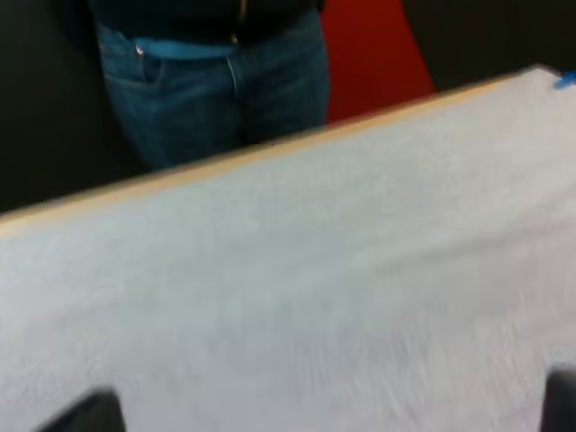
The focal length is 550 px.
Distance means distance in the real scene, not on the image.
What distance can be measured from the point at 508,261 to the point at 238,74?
48.7cm

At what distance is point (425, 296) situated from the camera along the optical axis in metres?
0.56

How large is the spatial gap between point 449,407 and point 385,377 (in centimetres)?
6.0

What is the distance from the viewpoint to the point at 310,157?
0.81 m

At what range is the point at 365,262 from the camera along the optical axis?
0.62 metres

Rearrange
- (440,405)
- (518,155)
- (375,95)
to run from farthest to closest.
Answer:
(375,95), (518,155), (440,405)

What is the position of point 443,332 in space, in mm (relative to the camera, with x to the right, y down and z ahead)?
(134, 100, 515)

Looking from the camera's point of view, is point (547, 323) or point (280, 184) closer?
point (547, 323)

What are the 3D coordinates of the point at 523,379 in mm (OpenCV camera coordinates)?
(186, 128, 459)

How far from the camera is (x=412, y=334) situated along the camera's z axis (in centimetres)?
51.8

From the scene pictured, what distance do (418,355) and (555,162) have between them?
37.9 centimetres

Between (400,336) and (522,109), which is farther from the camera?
(522,109)

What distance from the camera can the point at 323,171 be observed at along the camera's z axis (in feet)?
2.58

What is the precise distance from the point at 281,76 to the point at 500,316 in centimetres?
51.9

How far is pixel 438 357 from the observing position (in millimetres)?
491

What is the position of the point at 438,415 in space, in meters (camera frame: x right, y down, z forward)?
(0.111, 0.152, 0.442)

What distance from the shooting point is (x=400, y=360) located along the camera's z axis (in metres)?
0.49

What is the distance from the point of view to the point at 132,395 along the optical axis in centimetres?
50.2

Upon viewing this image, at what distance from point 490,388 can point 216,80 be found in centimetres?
59.2

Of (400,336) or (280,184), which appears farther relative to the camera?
(280,184)

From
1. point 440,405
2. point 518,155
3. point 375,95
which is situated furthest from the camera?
point 375,95

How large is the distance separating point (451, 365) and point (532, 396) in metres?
0.07

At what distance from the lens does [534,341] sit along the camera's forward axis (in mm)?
490
